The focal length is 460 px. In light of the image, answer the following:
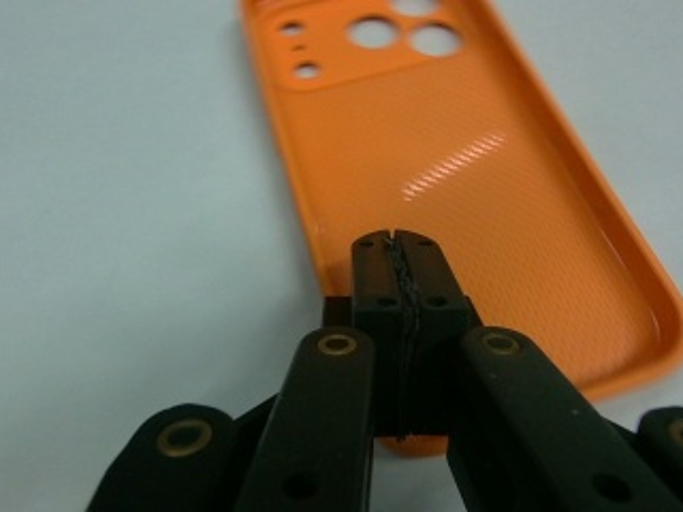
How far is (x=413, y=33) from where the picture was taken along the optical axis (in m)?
0.154

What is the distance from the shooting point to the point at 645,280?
0.364 ft

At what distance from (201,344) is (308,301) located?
27 mm

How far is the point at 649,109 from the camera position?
13.6 cm

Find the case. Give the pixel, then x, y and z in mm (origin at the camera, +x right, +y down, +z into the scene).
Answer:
(472, 161), at (37, -27, 130)

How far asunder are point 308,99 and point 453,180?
5.1 centimetres

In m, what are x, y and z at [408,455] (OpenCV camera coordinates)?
(0.014, 0.040, 0.092)

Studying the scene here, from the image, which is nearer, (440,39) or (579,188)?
(579,188)

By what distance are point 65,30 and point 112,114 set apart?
4.8 cm

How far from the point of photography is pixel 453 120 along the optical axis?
13.6 cm

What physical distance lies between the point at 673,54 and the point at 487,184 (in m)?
0.083

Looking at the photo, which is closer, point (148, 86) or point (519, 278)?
point (519, 278)

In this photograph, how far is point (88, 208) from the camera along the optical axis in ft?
0.430

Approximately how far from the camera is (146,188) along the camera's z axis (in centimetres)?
13.3

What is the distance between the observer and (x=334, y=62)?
5.79 inches

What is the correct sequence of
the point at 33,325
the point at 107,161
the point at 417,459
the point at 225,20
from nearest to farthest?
the point at 417,459
the point at 33,325
the point at 107,161
the point at 225,20

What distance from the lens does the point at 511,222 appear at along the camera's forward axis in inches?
4.42

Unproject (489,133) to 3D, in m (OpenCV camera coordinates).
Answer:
(0.043, -0.036, 0.134)
